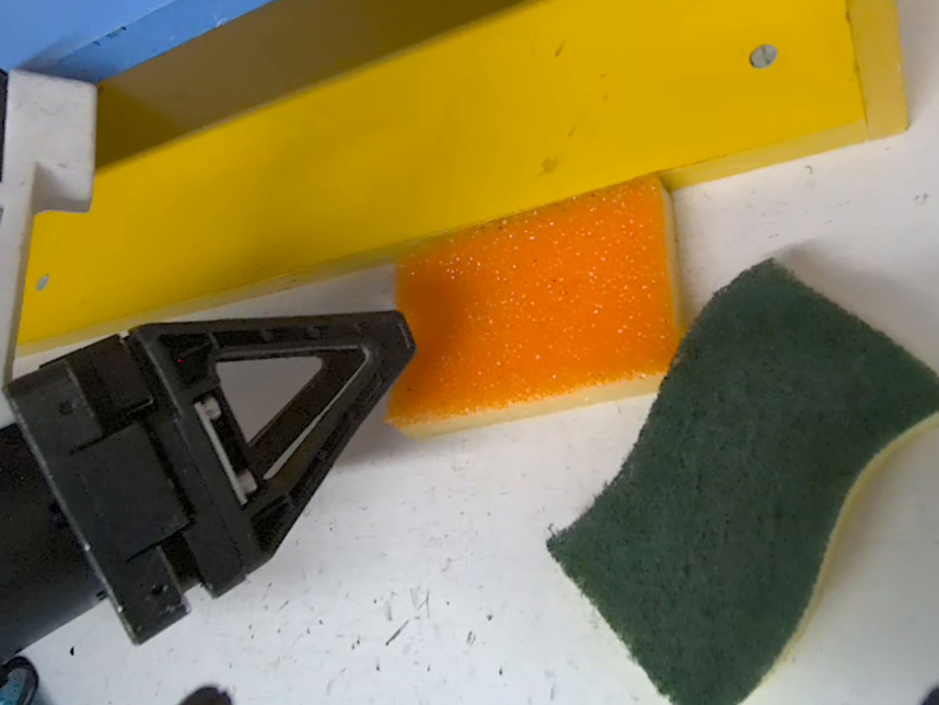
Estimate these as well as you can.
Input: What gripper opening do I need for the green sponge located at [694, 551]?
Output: 2.4 inches
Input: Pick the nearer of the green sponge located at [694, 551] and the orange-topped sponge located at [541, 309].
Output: the green sponge
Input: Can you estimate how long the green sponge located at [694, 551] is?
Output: 4.3 inches
